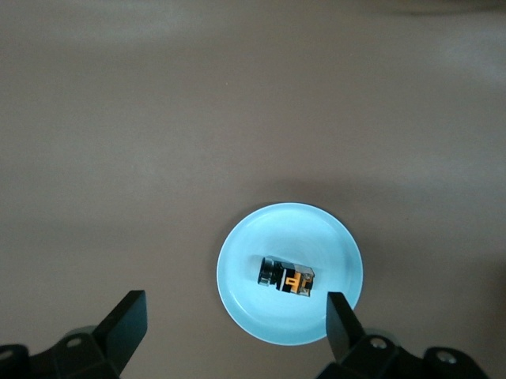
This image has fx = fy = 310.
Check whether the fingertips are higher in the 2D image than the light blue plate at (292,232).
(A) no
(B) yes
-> A
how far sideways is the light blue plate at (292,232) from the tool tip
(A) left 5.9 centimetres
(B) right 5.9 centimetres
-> B
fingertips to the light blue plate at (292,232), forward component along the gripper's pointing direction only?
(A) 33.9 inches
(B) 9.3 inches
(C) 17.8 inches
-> B
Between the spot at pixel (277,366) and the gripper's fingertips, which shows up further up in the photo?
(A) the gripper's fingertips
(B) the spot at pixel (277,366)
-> A
